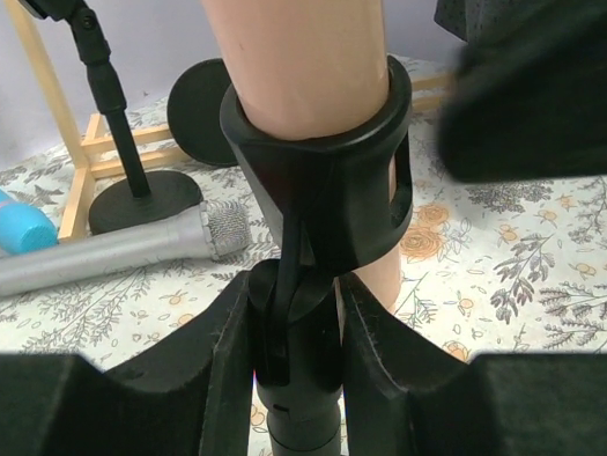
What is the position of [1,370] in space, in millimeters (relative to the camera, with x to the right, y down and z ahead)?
(-20, 9, 33)

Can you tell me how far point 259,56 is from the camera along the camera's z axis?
3.44 inches

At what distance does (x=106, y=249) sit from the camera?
402 millimetres

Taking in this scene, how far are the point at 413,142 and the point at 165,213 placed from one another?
0.275m

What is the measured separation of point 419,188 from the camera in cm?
47.8

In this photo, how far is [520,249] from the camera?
0.397 metres

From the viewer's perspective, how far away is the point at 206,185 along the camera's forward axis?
20.45 inches

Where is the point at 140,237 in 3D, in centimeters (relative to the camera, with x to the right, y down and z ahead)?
(-13.2, 0.8, 40.4)

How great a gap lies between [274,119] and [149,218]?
377 millimetres

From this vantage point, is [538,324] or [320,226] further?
[538,324]

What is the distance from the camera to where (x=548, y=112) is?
4.7 centimetres

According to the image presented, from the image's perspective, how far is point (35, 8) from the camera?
0.349m

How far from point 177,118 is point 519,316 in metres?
0.365

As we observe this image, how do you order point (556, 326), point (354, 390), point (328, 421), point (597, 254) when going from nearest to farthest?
1. point (354, 390)
2. point (328, 421)
3. point (556, 326)
4. point (597, 254)

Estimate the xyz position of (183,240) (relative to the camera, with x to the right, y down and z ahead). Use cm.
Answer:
(-9.6, 0.9, 40.0)

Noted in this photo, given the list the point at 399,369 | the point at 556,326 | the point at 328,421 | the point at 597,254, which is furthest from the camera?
the point at 597,254

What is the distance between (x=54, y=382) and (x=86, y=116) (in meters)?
0.722

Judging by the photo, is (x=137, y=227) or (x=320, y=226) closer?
(x=320, y=226)

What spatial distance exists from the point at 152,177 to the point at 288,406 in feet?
1.379

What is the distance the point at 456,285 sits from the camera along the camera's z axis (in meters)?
0.374

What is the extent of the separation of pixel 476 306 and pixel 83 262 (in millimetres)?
305

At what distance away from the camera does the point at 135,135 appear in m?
0.528
